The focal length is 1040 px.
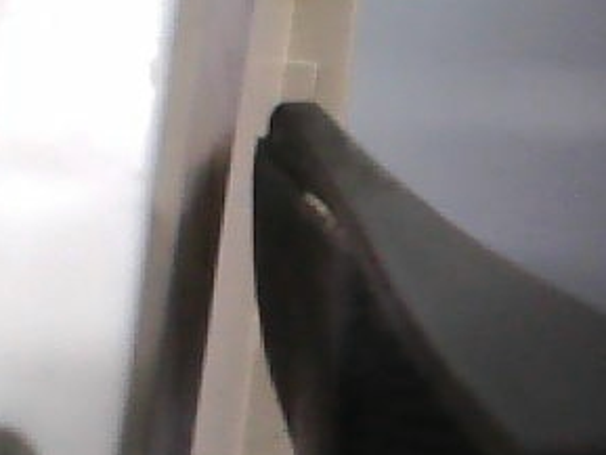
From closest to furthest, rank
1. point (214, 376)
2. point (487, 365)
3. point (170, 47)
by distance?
point (487, 365), point (170, 47), point (214, 376)

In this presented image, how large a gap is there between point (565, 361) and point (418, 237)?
0.03 metres

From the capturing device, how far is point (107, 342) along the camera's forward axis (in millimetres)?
88

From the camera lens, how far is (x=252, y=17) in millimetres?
158

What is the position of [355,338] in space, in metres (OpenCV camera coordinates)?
(0.004, 0.009, 0.087)

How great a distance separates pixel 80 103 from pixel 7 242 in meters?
0.01

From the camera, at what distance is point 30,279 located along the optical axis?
0.09 metres

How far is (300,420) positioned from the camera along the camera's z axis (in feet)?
0.36

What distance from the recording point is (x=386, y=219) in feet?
0.31

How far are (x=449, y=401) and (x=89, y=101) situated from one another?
45 millimetres

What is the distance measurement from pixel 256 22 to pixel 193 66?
0.233 feet

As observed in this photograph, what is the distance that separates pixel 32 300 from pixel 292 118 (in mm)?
45

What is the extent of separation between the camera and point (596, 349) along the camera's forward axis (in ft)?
0.23

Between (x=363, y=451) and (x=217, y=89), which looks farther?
(x=217, y=89)

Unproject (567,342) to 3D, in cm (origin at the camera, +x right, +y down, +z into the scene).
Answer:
(1.8, 0.8, 7.1)

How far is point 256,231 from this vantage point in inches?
5.12

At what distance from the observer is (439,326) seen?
0.07 meters

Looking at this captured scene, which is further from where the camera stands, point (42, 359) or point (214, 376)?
point (214, 376)

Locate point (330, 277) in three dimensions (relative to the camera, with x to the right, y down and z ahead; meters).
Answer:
(0.002, 0.005, 0.096)

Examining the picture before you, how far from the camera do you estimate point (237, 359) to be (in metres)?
0.19

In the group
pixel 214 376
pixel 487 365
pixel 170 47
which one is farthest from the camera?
pixel 214 376
